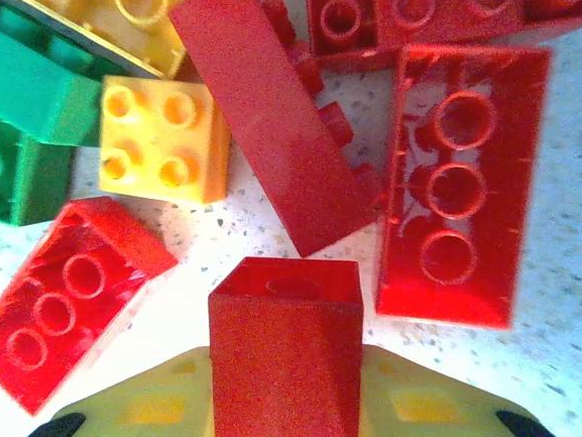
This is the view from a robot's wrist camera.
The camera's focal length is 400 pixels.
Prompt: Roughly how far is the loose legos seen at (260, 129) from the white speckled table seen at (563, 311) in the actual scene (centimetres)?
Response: It's about 10.0 cm.

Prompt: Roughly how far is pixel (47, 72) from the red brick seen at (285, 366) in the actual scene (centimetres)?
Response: It's about 8.8 cm.

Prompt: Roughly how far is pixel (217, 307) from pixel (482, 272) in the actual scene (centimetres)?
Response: It's about 6.7 cm.

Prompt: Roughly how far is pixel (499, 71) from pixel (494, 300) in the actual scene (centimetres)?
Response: It's about 5.5 cm.

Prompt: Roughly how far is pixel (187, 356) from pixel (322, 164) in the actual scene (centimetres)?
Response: It's about 5.1 cm.

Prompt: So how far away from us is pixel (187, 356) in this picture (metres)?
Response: Pixel (187, 356) sits about 0.083 m away.

